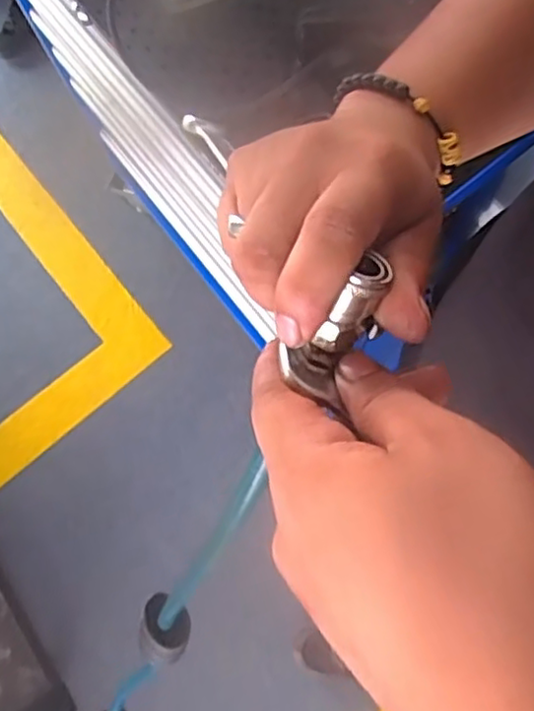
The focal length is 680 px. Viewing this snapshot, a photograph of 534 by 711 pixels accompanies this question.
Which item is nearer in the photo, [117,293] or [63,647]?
[63,647]

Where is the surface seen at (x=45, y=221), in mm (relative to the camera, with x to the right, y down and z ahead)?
(-491, -306, 1504)

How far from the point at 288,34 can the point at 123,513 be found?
109.0cm

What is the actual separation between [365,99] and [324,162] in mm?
89

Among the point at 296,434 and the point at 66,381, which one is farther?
the point at 66,381

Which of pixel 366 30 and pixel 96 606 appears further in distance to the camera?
pixel 96 606

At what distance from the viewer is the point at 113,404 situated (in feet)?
4.636

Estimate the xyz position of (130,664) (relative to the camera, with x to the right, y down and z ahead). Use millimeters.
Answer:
(-232, 521, 1292)

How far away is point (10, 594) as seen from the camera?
4.347ft

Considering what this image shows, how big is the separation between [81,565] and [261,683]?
388 mm

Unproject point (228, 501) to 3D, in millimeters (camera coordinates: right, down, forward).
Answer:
(-73, 276, 1402)

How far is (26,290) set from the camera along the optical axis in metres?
1.482

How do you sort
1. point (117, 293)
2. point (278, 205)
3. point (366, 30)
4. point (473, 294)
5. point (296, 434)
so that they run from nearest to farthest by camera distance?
point (296, 434) < point (278, 205) < point (473, 294) < point (366, 30) < point (117, 293)

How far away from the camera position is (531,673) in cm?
16.1

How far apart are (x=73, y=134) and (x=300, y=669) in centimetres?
119.5

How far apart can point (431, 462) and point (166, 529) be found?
125.8 centimetres

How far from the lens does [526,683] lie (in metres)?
0.161

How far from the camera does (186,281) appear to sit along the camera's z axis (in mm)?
1455

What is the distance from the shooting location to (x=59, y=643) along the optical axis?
1.310 metres

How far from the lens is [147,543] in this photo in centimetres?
138.2

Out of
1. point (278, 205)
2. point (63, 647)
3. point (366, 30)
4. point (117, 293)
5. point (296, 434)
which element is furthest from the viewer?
point (117, 293)

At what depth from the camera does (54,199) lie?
150.6cm

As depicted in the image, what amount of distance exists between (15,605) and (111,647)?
7.40 inches
